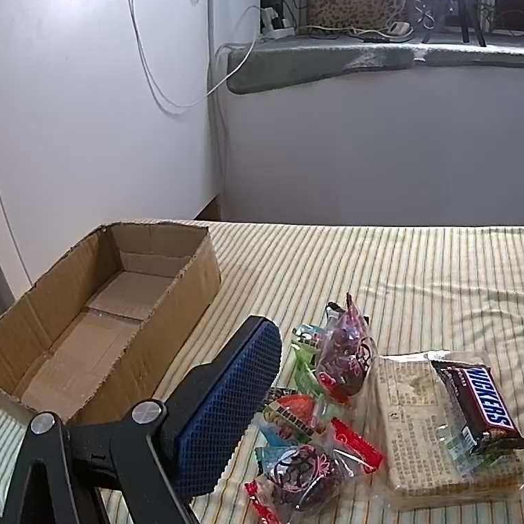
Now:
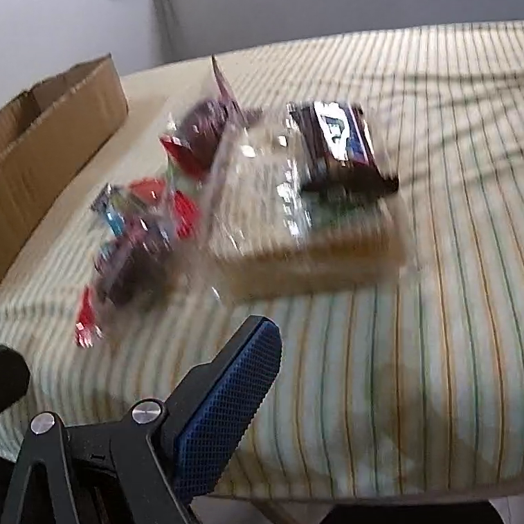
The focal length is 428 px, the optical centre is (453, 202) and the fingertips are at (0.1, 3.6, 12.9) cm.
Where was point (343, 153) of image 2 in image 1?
[496, 421]
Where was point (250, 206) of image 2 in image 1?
[427, 457]
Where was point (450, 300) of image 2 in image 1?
out of view
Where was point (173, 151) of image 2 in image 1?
[329, 385]
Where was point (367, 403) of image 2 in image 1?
out of view
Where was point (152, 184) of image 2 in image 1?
[298, 399]
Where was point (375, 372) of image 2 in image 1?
out of view
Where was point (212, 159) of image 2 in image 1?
[359, 391]
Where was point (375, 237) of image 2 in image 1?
[515, 475]
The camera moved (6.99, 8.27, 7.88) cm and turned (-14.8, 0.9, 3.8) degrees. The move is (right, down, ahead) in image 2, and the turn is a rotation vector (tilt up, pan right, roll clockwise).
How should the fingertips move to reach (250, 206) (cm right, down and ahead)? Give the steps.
Match in image 1: (427, 457)
Lens distortion: too large to triangulate
Estimated depth ~ 16.7 cm
Right of the camera ~ -8.6 cm
Down from the camera ~ 0.2 cm
Offset = (right, down, depth) - fingertips = (-8.6, 0.2, 16.7) - (0.1, 3.6, 12.9) = (-8.7, -3.4, 3.8) cm
Between the fingers? no
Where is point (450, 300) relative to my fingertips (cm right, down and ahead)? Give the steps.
Match in image 1: out of view, so can't triangulate
Estimated depth ~ 16.8 cm
Right of the camera = (x - centre x) * depth / focal length = (450 - 453) * 16.8 / 428 = -0.1 cm
Down from the camera = (y - centre y) * depth / focal length = (300 - 202) * 16.8 / 428 = 3.8 cm
Offset = (right, down, depth) - fingertips = (-0.1, 3.8, 16.8) - (0.1, 3.6, 12.9) = (-0.2, 0.2, 3.9) cm
Between the fingers? no
